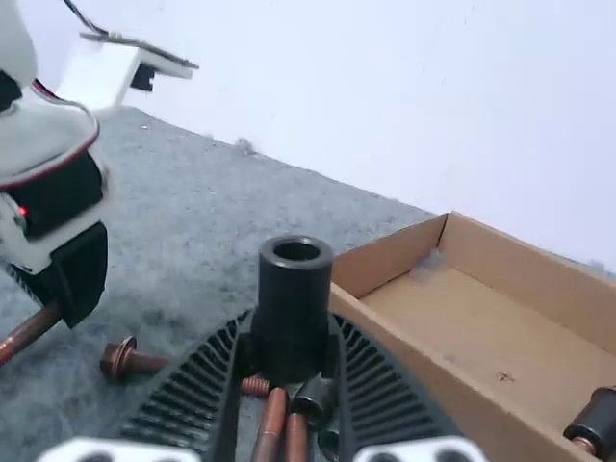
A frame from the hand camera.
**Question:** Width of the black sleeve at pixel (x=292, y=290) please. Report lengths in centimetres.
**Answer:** 1.8 centimetres.

